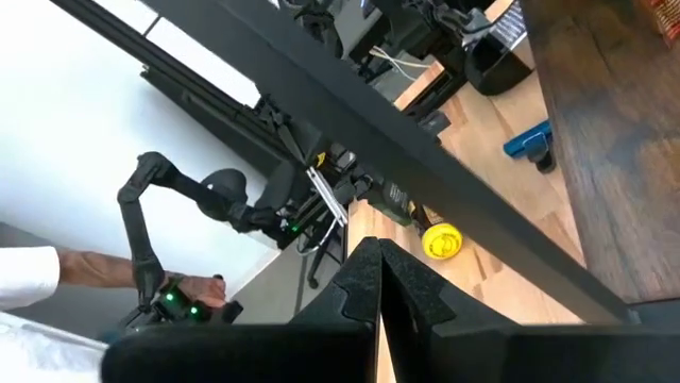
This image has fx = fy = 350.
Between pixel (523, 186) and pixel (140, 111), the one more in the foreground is pixel (523, 186).
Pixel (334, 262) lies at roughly 2.26 m from the camera.
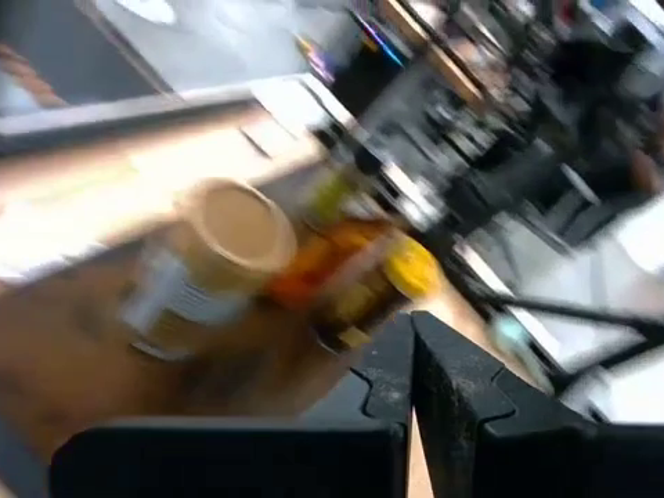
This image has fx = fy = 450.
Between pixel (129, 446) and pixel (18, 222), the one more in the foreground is pixel (129, 446).
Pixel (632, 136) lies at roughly 0.45 m from the camera.
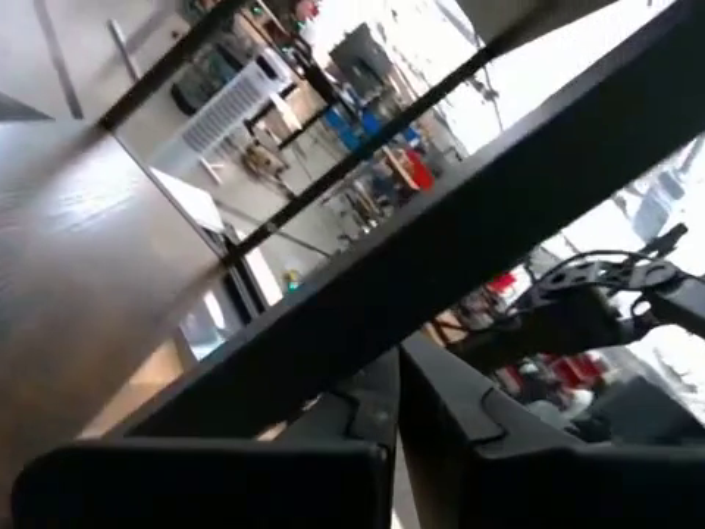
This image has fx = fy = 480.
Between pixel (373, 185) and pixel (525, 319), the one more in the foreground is pixel (525, 319).
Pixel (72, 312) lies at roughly 0.30 m from the camera.
